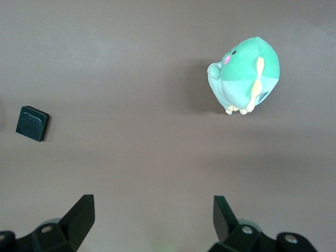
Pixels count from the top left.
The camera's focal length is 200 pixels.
Prompt: How far away from the viewer does the phone at x=32, y=123 sit? I need it in millimeters. Answer in JSON.
Response: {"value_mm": 557}

Prompt: How wide is the phone at x=32, y=123 where the fingers would close on it? I need it in millimeters. Answer in JSON.
Response: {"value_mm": 77}

